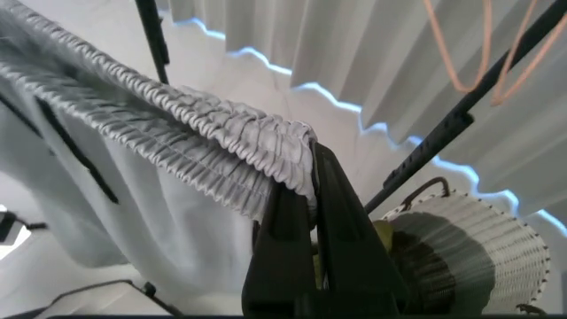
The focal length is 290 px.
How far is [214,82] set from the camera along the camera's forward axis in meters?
1.43

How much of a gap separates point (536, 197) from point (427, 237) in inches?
24.65

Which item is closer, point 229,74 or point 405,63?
point 405,63

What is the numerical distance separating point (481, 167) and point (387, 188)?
0.85 metres

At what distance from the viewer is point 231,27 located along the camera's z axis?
143.8 centimetres

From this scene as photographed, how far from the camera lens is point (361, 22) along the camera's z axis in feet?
3.63

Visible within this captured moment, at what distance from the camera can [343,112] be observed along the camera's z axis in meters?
1.45

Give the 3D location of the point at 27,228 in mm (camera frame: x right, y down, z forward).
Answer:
(-869, 235, 966)

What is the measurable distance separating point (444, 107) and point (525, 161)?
360mm

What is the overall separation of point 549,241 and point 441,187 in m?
0.94

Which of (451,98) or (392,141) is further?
(392,141)

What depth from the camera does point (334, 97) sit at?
57.05 inches

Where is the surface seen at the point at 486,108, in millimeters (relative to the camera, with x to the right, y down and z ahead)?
(754, -188, 1040)

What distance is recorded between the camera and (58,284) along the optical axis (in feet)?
2.94

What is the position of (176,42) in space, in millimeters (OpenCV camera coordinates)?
(-569, -632, 1540)

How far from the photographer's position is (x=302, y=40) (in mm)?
1257

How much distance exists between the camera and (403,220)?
884 millimetres

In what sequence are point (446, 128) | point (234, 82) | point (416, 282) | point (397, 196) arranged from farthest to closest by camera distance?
point (234, 82) > point (397, 196) > point (416, 282) > point (446, 128)

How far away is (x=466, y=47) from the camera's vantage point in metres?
0.93

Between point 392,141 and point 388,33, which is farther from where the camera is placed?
point 392,141

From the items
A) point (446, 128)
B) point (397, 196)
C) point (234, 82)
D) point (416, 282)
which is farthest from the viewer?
point (234, 82)

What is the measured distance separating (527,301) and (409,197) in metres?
0.33

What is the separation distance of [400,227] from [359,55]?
2.357 ft
